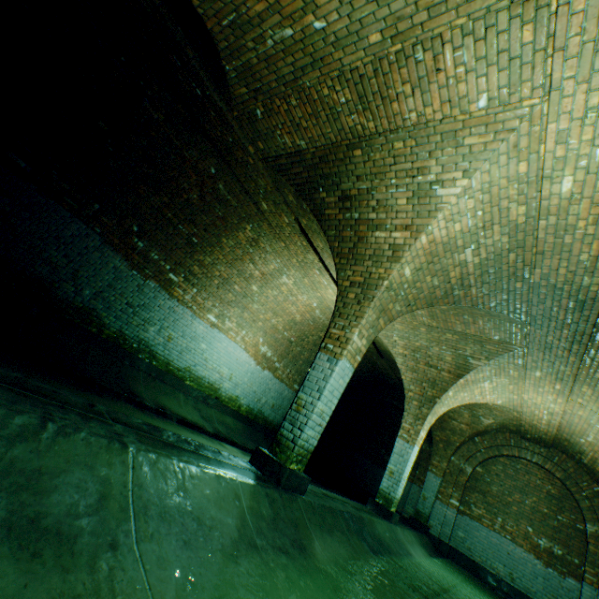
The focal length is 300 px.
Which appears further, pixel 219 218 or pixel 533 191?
pixel 219 218

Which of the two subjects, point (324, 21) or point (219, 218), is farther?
point (219, 218)

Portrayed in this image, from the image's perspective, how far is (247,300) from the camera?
9031 mm

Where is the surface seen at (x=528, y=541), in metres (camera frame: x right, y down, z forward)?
(7.13, 7.54, 9.33)

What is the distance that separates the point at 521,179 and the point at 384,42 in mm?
2191

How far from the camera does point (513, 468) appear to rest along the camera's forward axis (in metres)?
10.5

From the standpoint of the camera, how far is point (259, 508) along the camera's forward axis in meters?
2.94

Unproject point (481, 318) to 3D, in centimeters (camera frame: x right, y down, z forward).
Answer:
(377, 40, 620)

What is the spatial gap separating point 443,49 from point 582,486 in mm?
12559

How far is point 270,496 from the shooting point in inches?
128

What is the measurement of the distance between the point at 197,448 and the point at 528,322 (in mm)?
5972

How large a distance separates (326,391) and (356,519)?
261 centimetres

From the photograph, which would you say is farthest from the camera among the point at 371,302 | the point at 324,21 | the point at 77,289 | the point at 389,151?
the point at 77,289

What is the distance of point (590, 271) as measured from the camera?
4.00 meters

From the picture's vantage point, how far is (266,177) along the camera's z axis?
5.75 meters

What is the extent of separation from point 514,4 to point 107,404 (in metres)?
6.78

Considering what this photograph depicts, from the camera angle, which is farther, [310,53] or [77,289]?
[77,289]

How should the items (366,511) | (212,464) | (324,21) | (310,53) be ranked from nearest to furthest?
(212,464), (324,21), (310,53), (366,511)

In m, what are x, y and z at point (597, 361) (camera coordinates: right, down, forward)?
(5.42, 1.13, 5.45)

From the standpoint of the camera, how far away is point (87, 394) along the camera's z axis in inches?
185

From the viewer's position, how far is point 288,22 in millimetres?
3223

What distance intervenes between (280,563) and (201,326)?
6.45 metres

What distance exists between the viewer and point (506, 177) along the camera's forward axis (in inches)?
140
